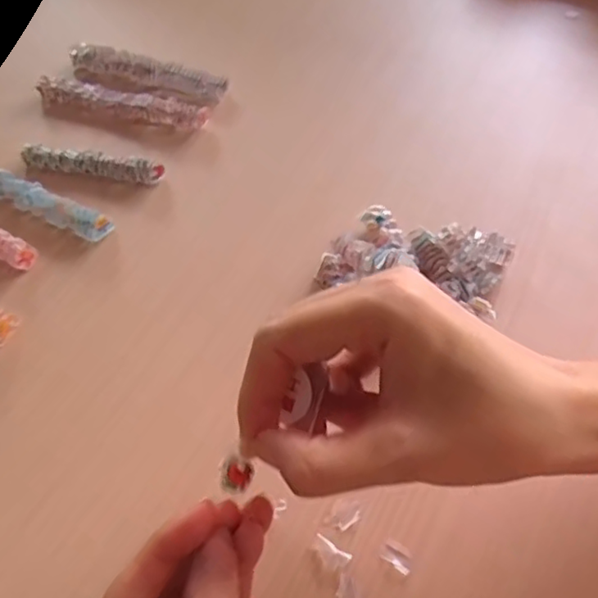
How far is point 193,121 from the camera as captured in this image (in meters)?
0.423

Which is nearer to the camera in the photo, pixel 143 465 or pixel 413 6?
pixel 143 465

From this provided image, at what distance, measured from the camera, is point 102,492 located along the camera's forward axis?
1.036ft

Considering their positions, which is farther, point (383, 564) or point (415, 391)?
point (383, 564)

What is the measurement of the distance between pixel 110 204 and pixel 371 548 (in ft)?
0.840

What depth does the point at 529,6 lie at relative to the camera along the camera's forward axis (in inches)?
20.19

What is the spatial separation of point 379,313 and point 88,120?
32.3 cm

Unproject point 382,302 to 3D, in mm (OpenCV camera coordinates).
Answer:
(27, 1, 201)

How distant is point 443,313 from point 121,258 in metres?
0.225

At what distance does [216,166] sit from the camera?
41.5 cm

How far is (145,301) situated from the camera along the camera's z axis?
360 millimetres

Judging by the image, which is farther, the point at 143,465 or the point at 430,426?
the point at 143,465

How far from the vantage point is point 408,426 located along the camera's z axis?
200mm

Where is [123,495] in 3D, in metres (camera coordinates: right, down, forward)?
(-0.090, 0.101, 0.318)

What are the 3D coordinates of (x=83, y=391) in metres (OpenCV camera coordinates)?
(-0.115, 0.050, 0.331)

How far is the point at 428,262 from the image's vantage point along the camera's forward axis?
0.346m

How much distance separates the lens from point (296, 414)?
0.724 feet

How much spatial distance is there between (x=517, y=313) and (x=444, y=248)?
0.053 metres

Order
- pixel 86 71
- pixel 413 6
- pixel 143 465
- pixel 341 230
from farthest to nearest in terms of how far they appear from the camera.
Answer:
pixel 413 6 → pixel 86 71 → pixel 341 230 → pixel 143 465

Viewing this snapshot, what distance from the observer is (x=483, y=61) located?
19.15 inches

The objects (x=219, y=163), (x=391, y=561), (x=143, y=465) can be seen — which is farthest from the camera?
(x=219, y=163)

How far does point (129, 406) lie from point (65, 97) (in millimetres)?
243

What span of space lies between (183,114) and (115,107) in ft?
0.178
